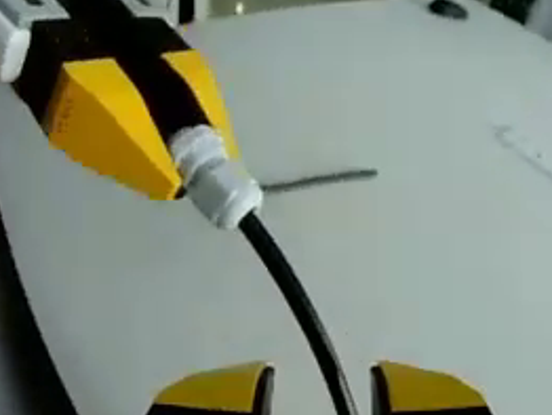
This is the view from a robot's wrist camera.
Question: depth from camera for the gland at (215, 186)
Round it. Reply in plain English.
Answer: It's 5in away.

